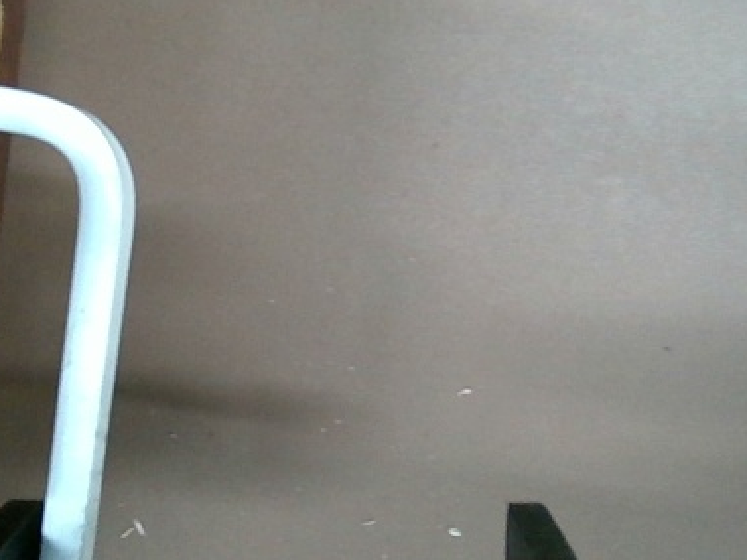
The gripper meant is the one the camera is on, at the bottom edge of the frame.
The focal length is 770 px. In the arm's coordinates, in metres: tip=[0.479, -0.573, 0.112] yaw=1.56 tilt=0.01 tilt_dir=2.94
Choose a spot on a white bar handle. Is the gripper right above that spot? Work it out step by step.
White bar handle: at (91, 146)
Going straight down, the gripper lands at: (299, 395)
Gap right in the image ≈ -0.027 m
Gap up in the image ≈ 0.083 m
Image right, in the arm's axes = (cos(yaw), sin(yaw)) = (cos(1.56), sin(1.56)) = (0.011, 1.000)
Image up, in the arm's axes = (-sin(yaw), cos(yaw)) = (-1.000, 0.011)
Move = gap right × image right + gap up × image up = -0.027 × (0.011, 1.000) + 0.083 × (-1.000, 0.011) = (-0.083, -0.026) m
New position = tip + move = (0.479, -0.573) + (-0.083, -0.026) = (0.396, -0.599) m
Length of the move = √((-0.083)² + (-0.026)²) = 0.087 m
Lined up (within 0.02 m)? 0.087 ≥ 0.02, so no
